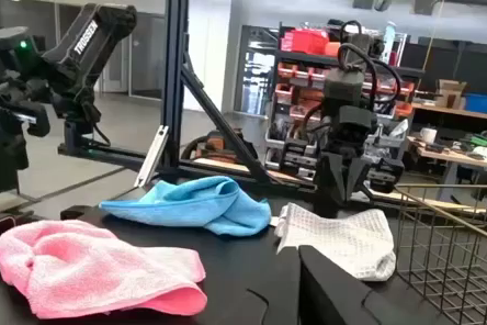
Question: Which side border of the image, left or right, has more space between it and the pink towel near (80,273)?
Answer: right

Question: Hit the pink towel near (80,273) sideways toward the farthest side edge of the frame. Which way is that, right or left?
Answer: right

